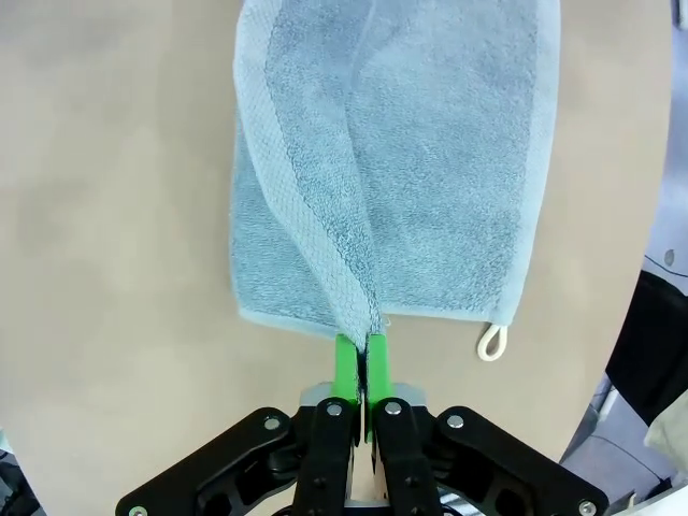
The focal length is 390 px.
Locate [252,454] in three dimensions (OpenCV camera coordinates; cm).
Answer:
(-2.4, 4.8, 8.8)

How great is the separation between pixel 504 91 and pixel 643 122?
0.139 metres

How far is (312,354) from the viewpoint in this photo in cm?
25.8

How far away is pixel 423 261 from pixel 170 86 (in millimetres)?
190

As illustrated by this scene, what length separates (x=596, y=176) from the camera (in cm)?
24.1

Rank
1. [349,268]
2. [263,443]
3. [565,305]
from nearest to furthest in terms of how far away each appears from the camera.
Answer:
[263,443]
[349,268]
[565,305]

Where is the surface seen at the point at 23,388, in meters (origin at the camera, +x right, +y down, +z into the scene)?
(-0.288, 0.111, 0.247)

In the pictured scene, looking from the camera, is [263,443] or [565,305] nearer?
[263,443]

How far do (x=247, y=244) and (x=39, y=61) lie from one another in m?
0.203

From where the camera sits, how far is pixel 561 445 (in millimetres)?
325

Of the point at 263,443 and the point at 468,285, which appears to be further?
the point at 468,285

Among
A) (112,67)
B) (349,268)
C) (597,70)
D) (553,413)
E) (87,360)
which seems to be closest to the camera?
(349,268)

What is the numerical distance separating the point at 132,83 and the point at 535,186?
0.876ft

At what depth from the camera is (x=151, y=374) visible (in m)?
0.252

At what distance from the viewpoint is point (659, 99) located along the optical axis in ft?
0.742

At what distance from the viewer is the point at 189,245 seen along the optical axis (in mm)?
228

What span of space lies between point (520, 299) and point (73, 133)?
329mm

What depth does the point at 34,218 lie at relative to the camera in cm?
20.9

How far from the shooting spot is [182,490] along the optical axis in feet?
0.240

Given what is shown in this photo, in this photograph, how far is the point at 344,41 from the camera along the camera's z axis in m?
0.194

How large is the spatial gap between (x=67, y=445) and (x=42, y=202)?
0.227 meters

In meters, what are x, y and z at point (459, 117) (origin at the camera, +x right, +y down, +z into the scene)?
(0.069, -0.089, 0.218)
